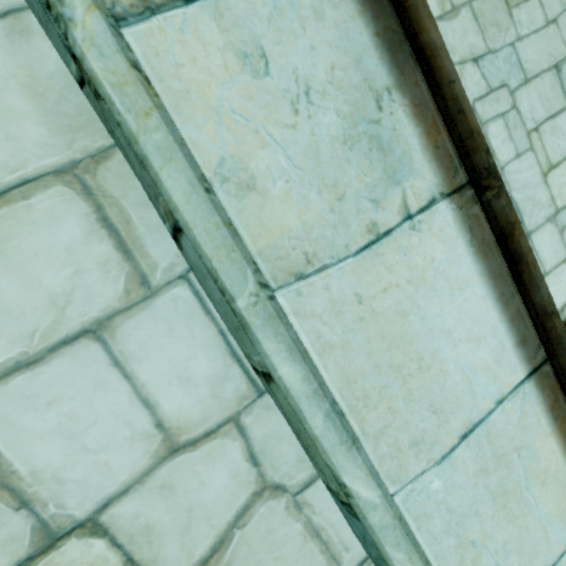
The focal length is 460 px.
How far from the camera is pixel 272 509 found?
1.23 metres

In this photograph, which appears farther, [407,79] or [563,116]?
[563,116]

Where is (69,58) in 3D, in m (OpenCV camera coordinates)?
(-0.46, -0.49, 1.08)

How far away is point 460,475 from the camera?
104 cm

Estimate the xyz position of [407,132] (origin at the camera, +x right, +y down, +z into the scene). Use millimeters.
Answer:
(282, -333, 1028)

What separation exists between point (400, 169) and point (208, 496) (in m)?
0.94

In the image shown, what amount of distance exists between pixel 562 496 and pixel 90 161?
1477 mm

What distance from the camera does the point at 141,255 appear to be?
3.81 ft

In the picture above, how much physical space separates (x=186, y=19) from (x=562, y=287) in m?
3.59

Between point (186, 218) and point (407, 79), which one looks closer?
point (186, 218)

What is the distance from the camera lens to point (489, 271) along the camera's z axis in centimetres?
109

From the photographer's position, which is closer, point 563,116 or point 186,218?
point 186,218

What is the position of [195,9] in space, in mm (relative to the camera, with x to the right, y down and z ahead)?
(-155, -496, 887)

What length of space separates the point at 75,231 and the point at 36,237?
0.26ft

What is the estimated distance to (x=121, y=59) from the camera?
31.8 inches

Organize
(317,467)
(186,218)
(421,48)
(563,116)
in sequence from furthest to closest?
(563,116) → (317,467) → (421,48) → (186,218)

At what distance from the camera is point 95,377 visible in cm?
111

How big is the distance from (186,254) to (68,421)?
0.48m

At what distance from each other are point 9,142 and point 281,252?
662 millimetres

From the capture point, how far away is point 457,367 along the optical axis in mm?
1051

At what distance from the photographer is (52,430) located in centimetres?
107

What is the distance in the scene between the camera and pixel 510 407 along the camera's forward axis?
1.10 metres

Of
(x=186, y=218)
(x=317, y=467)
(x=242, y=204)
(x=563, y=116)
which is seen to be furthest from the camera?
(x=563, y=116)
